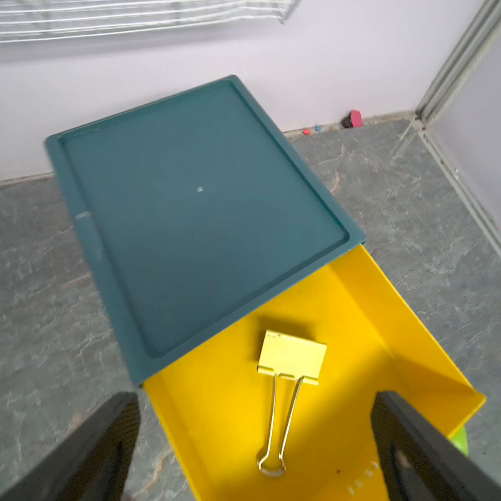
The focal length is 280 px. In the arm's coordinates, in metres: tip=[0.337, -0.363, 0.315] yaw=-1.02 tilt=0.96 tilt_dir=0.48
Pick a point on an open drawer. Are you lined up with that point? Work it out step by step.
Open drawer: pixel (367, 312)
Where the gripper would land, going straight down: (231, 406)
Gap right in the image: about 0.123 m
Gap up in the image: about 0.071 m
Image right, in the arm's axes = (cos(yaw), sin(yaw)) = (cos(-1.02), sin(-1.02)) = (0.523, -0.852)
Image up, in the arm's axes = (-sin(yaw), cos(yaw)) = (0.852, 0.523)
Move = gap right * image right + gap up * image up = 0.123 * (0.523, -0.852) + 0.071 * (0.852, 0.523) = (0.125, -0.068) m
New position = tip + move = (0.337, -0.363) + (0.125, -0.068) = (0.462, -0.431) m
Length of the move = sqrt(0.125^2 + (-0.068)^2) = 0.142 m
Lined up (within 0.02 m)? 0.142 >= 0.02, so no
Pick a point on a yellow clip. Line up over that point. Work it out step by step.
Yellow clip: pixel (292, 357)
Where the gripper would land, going straight down: (231, 406)
Gap right in the image: about 0.049 m
Gap up in the image: about 0.033 m
Image right, in the arm's axes = (cos(yaw), sin(yaw)) = (cos(-1.02), sin(-1.02)) = (0.523, -0.852)
Image up, in the arm's axes = (-sin(yaw), cos(yaw)) = (0.852, 0.523)
Move = gap right * image right + gap up * image up = 0.049 * (0.523, -0.852) + 0.033 * (0.852, 0.523) = (0.054, -0.024) m
New position = tip + move = (0.337, -0.363) + (0.054, -0.024) = (0.391, -0.387) m
Length of the move = sqrt(0.054^2 + (-0.024)^2) = 0.059 m
Already lined up (within 0.02 m)? 0.059 >= 0.02, so no
